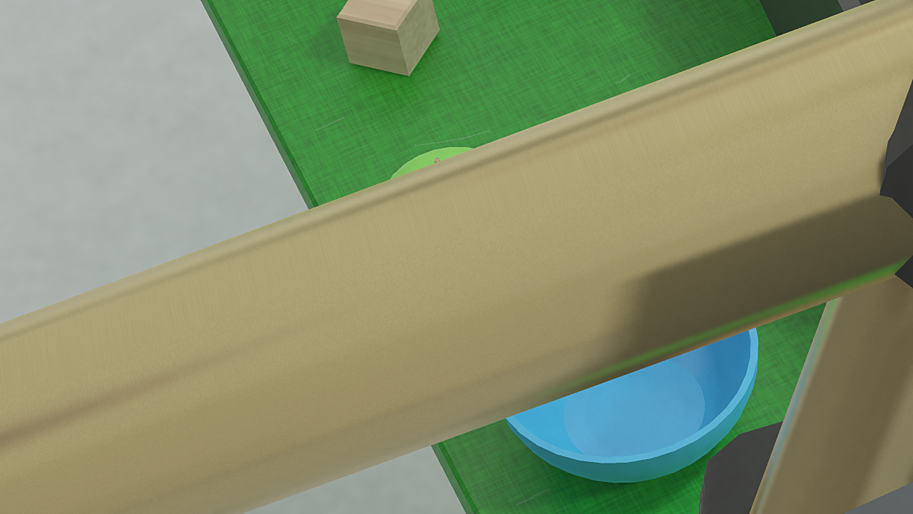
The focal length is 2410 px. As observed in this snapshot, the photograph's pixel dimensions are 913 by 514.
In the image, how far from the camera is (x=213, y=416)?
508 mm

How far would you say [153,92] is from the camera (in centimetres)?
259.8

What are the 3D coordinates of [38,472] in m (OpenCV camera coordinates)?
(-0.089, 0.046, 0.510)

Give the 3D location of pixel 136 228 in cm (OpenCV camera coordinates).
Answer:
(-32.7, -3.0, 246.6)

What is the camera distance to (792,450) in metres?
0.624

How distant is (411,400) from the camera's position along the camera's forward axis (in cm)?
51.1

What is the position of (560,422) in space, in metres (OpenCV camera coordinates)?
(0.043, 0.069, 1.001)

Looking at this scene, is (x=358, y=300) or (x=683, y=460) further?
(x=683, y=460)

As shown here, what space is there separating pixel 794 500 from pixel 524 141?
0.520 feet

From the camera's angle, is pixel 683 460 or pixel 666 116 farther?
pixel 683 460

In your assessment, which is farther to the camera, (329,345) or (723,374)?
(723,374)

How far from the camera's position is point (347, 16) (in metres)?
1.152

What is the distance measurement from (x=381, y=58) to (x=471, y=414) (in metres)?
0.658

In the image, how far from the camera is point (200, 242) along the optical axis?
2436mm

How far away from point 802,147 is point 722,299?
0.119 ft

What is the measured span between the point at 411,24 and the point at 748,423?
0.280m

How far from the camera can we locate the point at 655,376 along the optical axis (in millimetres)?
1010

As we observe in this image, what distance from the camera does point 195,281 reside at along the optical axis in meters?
0.517

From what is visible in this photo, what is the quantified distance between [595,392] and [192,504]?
50.7cm

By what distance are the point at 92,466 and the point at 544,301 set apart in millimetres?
102

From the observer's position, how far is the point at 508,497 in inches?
38.90
